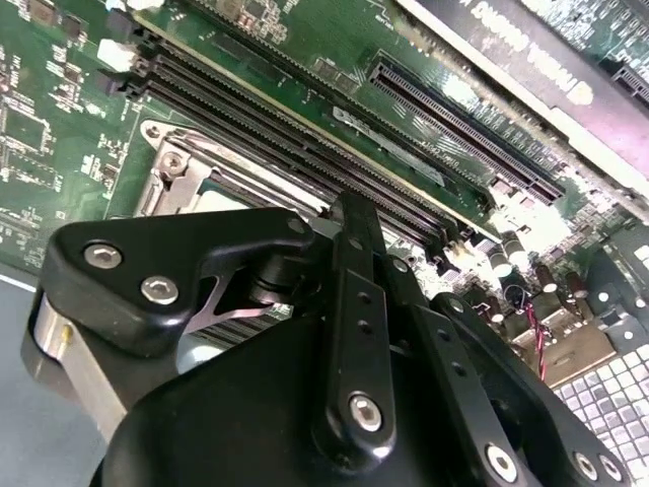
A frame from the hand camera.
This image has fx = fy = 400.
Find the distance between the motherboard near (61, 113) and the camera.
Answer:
About 15.6 cm from the camera.
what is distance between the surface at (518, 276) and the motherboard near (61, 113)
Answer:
Approximately 21.0 cm.
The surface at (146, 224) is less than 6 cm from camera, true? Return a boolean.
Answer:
False
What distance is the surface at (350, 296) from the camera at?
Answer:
8.8 cm, roughly.
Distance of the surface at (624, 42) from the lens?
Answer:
Looks like 12.7 cm.
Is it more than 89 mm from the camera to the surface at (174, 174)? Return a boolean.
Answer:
True
